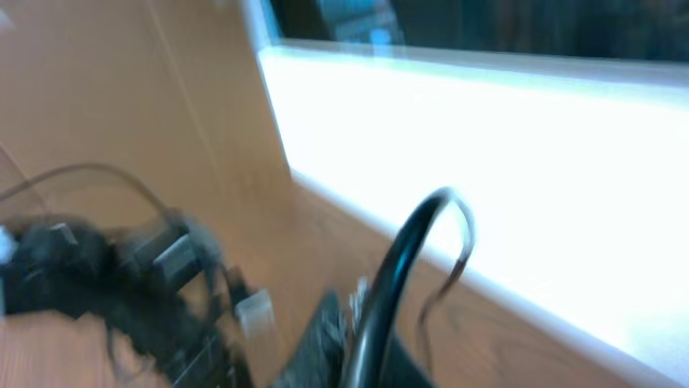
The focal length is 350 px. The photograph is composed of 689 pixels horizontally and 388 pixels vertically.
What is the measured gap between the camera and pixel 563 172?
433 millimetres

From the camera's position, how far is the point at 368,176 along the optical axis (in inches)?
31.10

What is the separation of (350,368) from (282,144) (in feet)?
3.342

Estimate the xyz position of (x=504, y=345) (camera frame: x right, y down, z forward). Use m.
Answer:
(0.239, 0.224, 0.508)

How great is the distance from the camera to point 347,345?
0.228 feet

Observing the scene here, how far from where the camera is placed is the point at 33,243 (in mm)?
274

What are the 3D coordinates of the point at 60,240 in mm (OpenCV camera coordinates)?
(-231, 40, 285)

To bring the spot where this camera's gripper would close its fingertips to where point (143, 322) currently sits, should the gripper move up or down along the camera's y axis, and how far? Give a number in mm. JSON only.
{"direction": "down", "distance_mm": 85}

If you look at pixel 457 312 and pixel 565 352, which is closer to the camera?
pixel 565 352

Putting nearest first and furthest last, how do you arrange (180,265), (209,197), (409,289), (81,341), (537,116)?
(180,265) < (537,116) < (409,289) < (81,341) < (209,197)

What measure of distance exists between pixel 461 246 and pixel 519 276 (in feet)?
0.358

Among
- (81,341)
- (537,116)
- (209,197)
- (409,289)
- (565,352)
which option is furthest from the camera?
(209,197)

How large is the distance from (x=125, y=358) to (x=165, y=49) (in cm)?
65.4

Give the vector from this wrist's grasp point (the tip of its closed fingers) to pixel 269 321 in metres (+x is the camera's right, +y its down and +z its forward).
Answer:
(-0.128, 0.196, 0.529)

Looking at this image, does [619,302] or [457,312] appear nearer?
[619,302]

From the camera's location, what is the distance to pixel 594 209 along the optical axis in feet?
1.391

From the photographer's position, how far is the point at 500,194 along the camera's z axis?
1.720ft

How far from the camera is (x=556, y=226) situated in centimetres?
47.5

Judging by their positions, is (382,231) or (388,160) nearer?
(388,160)

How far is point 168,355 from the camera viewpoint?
331 mm

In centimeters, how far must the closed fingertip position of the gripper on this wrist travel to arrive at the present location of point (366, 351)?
3.1

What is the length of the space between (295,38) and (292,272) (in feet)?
1.718

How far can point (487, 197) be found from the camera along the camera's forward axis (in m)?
0.549

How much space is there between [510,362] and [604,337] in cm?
13.8

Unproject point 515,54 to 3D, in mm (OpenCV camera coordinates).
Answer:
(214, -170, 426)

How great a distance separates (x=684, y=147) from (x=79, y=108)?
1.015 metres

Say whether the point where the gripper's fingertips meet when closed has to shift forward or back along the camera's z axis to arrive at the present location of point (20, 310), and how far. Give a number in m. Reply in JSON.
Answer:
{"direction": "forward", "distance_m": 0.168}
